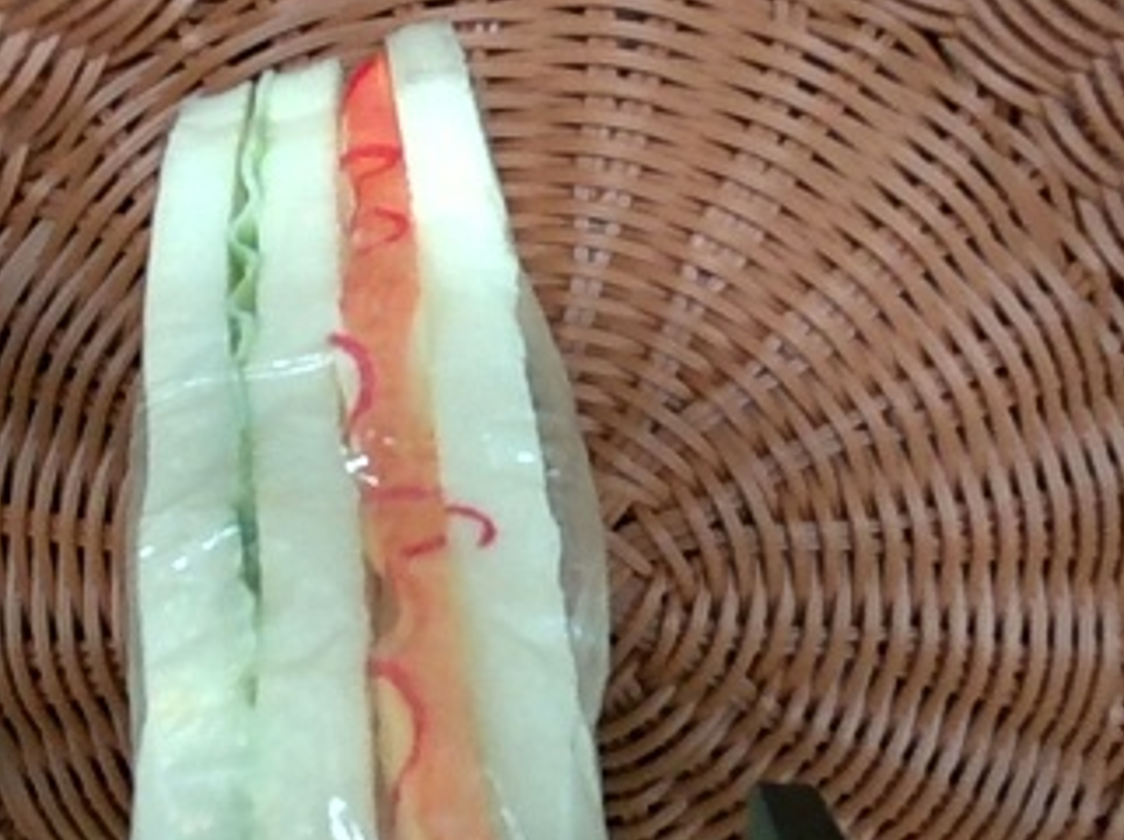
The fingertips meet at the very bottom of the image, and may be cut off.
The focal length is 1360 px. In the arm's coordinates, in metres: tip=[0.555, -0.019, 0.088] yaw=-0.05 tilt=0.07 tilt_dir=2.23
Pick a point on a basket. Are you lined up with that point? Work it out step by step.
Basket: pixel (1034, 232)
Going straight down, the gripper lands at: (357, 806)
Gap right in the picture ≈ 0.106 m
Gap up in the picture ≈ 0.067 m
Picture right, in the arm's axes = (cos(yaw), sin(yaw)) = (cos(-0.05), sin(-0.05)) = (0.999, -0.050)
Picture up, in the arm's axes = (-sin(yaw), cos(yaw)) = (0.050, 0.999)
Move = gap right × picture right + gap up × picture up = 0.106 × (0.999, -0.050) + 0.067 × (0.050, 0.999) = (0.109, 0.062) m
New position = tip + move = (0.555, -0.019) + (0.109, 0.062) = (0.664, 0.043) m
Distance to move = √(0.109² + 0.062²) = 0.125 m
Lined up (within 0.02 m)? 0.125 ≥ 0.02, so no
